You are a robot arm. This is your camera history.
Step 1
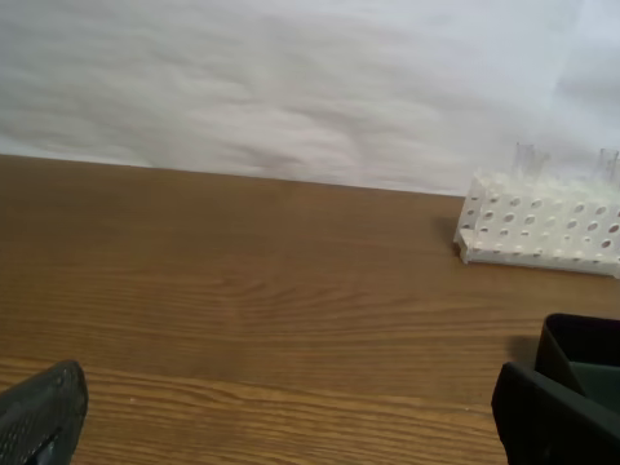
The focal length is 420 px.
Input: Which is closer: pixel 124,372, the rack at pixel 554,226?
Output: pixel 124,372
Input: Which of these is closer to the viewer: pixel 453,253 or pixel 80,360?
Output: pixel 80,360
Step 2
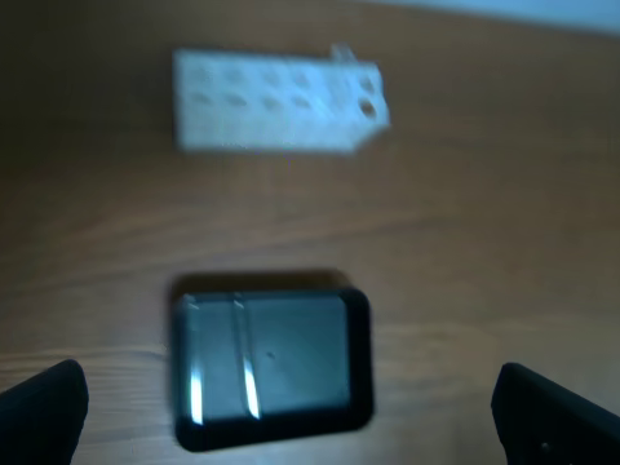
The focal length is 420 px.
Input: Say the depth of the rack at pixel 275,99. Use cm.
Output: 34.6cm
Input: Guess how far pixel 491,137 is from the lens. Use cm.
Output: 51.3cm
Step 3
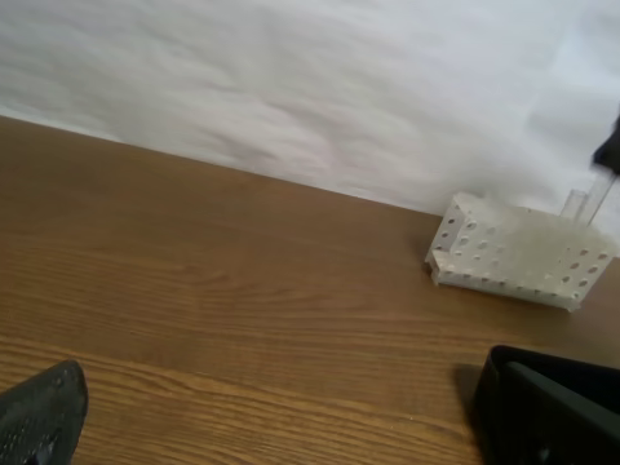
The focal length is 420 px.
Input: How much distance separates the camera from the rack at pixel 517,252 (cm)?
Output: 47.8cm
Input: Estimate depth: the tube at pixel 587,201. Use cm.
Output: 64.1cm
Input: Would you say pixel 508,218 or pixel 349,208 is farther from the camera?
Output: pixel 349,208
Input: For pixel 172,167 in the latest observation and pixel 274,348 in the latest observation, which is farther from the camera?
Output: pixel 172,167 in the latest observation
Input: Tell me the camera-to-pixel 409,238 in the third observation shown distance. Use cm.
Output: 57.7cm
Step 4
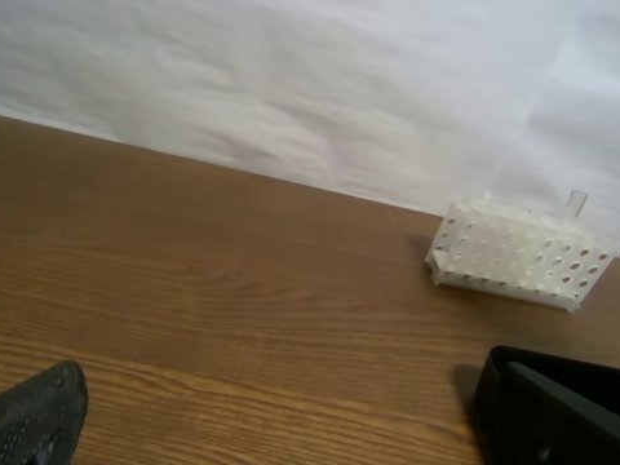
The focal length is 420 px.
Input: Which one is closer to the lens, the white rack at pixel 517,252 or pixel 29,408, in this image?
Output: pixel 29,408
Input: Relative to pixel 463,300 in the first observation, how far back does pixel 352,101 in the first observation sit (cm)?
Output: 15.5cm
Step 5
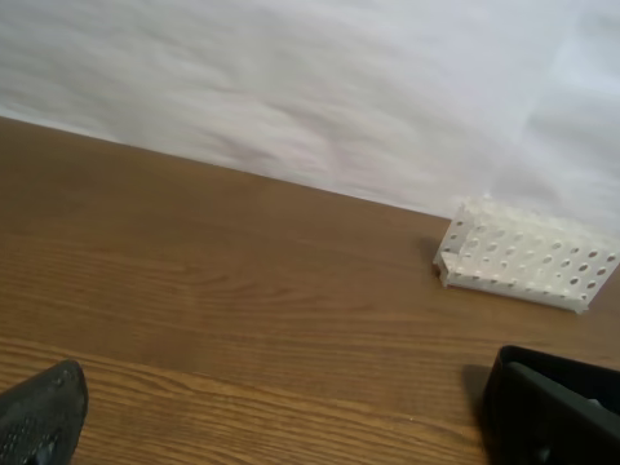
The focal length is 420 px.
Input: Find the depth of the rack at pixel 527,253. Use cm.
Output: 47.8cm
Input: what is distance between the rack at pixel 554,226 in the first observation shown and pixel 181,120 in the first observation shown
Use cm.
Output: 49.3cm
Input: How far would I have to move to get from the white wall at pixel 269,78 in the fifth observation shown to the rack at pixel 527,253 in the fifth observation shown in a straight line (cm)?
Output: 38.7cm
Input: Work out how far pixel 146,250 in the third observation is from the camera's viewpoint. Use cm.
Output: 41.3cm
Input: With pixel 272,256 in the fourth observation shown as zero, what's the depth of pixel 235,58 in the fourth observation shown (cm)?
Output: 9.1cm
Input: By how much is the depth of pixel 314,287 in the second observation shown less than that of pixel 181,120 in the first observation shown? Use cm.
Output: 17.1cm
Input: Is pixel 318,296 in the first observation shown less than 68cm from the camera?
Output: yes
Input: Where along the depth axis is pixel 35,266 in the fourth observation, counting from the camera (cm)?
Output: 35.6cm
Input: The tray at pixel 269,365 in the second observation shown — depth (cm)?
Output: 40.0cm
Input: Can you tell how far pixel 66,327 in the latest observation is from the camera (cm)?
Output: 31.0cm
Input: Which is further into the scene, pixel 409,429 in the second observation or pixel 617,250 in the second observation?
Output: pixel 617,250 in the second observation
